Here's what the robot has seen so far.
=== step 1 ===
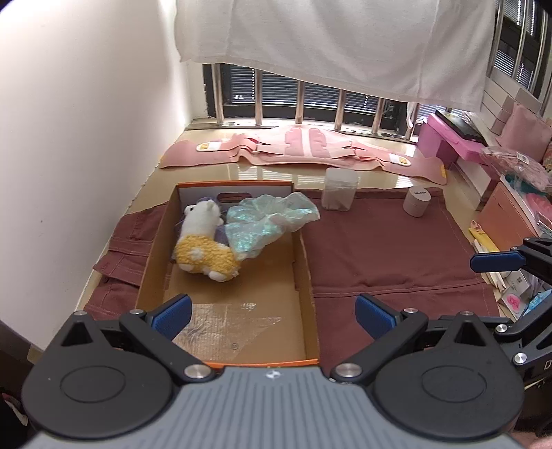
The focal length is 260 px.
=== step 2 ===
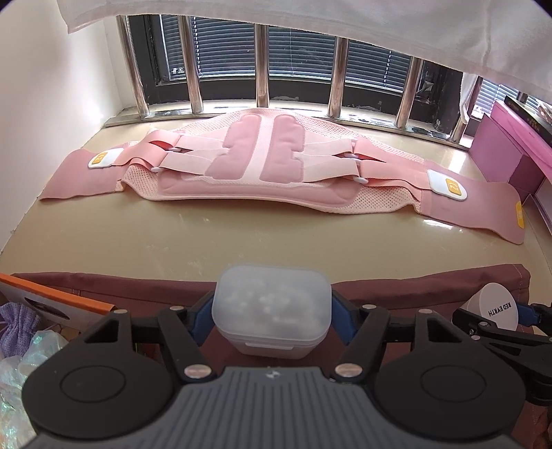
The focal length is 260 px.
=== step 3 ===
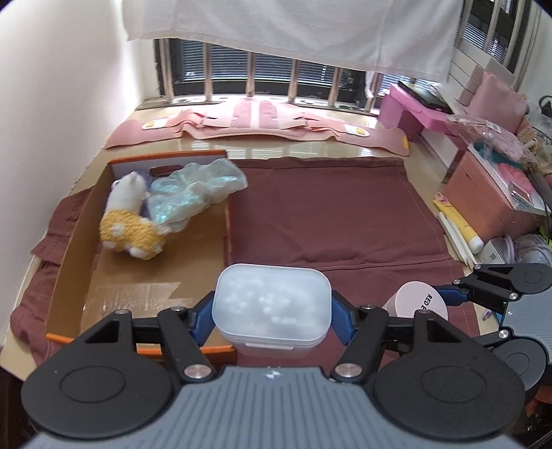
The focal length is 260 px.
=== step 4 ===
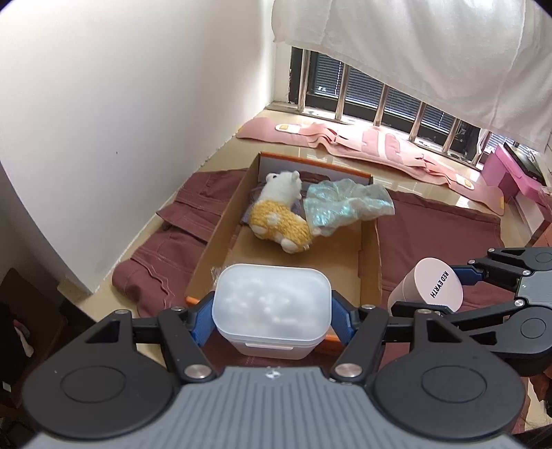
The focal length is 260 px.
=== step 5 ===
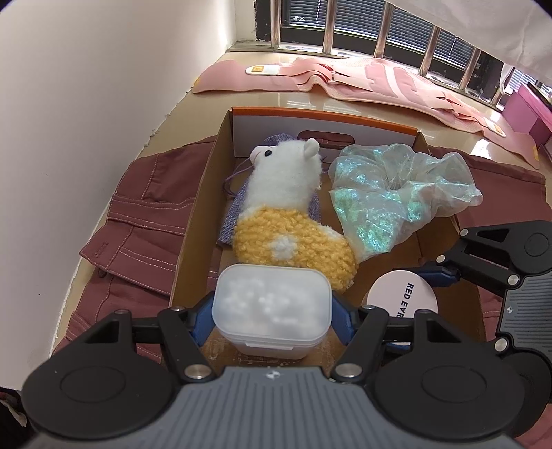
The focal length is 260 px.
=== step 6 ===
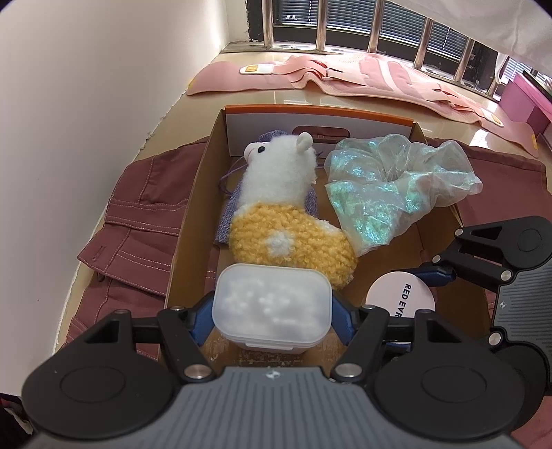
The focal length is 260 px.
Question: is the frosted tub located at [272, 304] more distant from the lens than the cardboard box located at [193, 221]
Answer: no

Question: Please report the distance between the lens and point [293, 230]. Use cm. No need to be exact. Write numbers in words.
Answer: nineteen centimetres

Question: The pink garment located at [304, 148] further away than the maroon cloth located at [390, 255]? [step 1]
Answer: yes

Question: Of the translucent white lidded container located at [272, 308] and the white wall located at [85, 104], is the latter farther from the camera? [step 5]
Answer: yes

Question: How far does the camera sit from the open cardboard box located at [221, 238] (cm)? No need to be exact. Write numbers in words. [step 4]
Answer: thirty-seven centimetres

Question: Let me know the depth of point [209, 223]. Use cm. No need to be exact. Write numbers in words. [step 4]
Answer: forty-five centimetres

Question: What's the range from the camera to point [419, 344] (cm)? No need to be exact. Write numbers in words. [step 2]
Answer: seven centimetres

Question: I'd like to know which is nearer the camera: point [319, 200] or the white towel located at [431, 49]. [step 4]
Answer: point [319, 200]

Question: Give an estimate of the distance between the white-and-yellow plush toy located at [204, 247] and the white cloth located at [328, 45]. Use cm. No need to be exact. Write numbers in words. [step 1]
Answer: sixty-one centimetres

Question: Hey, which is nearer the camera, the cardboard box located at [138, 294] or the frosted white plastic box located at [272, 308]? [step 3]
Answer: the frosted white plastic box

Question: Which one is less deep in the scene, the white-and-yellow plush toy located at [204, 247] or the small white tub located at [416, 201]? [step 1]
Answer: the white-and-yellow plush toy

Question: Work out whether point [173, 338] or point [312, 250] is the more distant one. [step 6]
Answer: point [312, 250]

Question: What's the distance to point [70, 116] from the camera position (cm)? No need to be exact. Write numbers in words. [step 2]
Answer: thirty-eight centimetres

